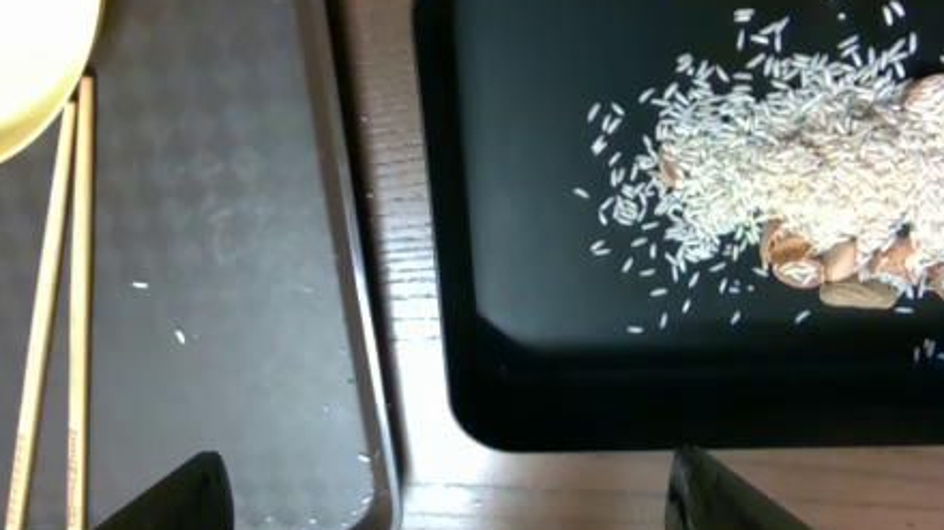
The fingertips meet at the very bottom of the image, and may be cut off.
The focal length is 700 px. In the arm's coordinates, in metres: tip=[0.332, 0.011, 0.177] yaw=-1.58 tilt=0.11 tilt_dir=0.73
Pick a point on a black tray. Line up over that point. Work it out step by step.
Black tray: pixel (563, 7)
Spot straight below the gripper: (475, 181)
Offset right in the picture ≈ 0.029 m
Offset up in the picture ≈ 0.064 m
Picture right, in the arm's axes = (cos(yaw), sin(yaw)) = (cos(-1.58), sin(-1.58)) = (-0.009, -1.000)
Picture up, in the arm's axes = (-sin(yaw), cos(yaw)) = (1.000, -0.009)
Move = offset right * picture right + offset up * picture up = 0.029 * (-0.009, -1.000) + 0.064 * (1.000, -0.009) = (0.064, -0.030) m
Target = tip + move = (0.332, 0.011) + (0.064, -0.030) = (0.396, -0.019) m
Distance to move = sqrt(0.064^2 + (-0.030)^2) = 0.071 m
Lined up to begin with (within 0.02 m)? 0.071 >= 0.02, so no
